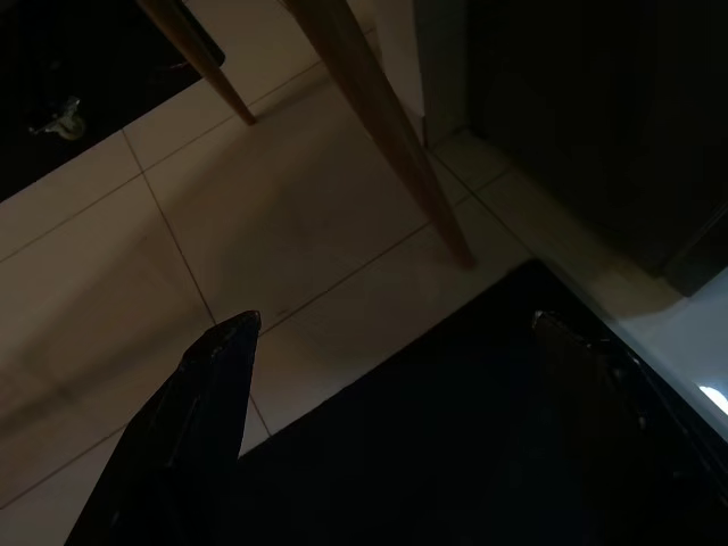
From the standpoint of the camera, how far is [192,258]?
89.2 cm

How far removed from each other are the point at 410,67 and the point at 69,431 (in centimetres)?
87.9

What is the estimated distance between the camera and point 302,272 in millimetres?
838

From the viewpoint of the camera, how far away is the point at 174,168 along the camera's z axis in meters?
0.983

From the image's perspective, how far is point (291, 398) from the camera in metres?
0.734

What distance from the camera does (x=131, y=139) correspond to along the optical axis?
1.044m

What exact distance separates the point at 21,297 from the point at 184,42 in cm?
63.5

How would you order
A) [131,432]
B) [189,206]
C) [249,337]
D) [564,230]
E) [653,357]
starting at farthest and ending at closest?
[189,206] → [564,230] → [653,357] → [249,337] → [131,432]

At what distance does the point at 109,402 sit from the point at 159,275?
247mm

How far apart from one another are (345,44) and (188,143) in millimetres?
758

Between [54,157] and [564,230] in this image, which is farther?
[54,157]

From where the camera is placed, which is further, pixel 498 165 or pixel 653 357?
pixel 498 165

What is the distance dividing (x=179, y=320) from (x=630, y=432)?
2.860 ft

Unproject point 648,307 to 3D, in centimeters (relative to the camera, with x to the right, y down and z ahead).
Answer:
(41.5, 4.9, 66.2)

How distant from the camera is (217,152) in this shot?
3.194ft

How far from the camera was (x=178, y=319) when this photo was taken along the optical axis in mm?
851

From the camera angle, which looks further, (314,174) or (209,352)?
(314,174)

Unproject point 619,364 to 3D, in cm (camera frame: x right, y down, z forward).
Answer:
(4.4, 1.6, 7.9)

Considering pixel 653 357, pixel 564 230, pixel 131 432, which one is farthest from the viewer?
pixel 564 230

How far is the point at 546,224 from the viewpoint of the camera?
2.551ft

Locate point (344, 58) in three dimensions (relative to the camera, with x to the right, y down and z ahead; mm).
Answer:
(-16, -170, 361)

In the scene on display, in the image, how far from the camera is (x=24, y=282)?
0.946 meters

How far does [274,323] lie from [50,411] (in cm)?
46.0
